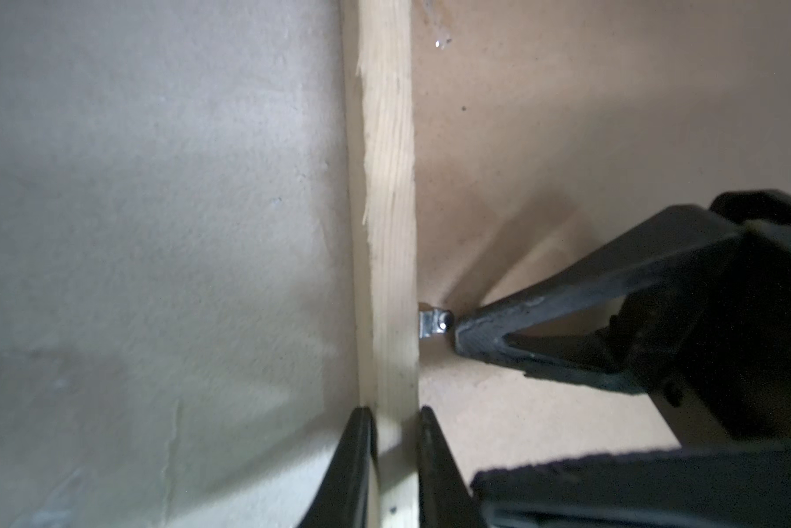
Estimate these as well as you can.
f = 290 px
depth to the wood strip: 7.2cm
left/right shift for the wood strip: left 0.3cm
